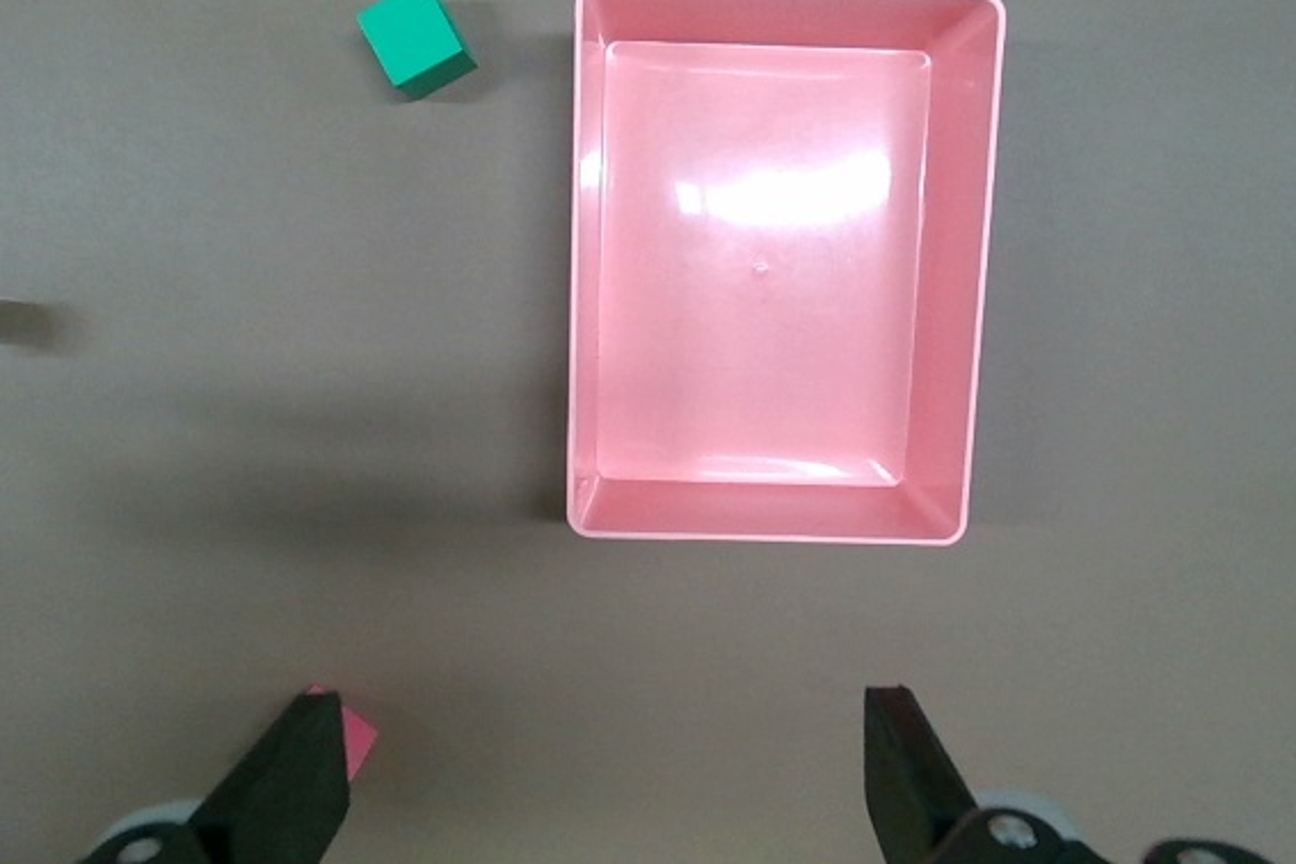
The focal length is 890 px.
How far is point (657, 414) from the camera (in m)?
0.62
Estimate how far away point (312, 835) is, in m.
0.14
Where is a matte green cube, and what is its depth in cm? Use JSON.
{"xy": [412, 33], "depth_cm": 53.4}
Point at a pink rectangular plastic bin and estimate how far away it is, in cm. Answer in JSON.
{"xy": [782, 161], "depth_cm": 59.9}
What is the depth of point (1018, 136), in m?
0.59
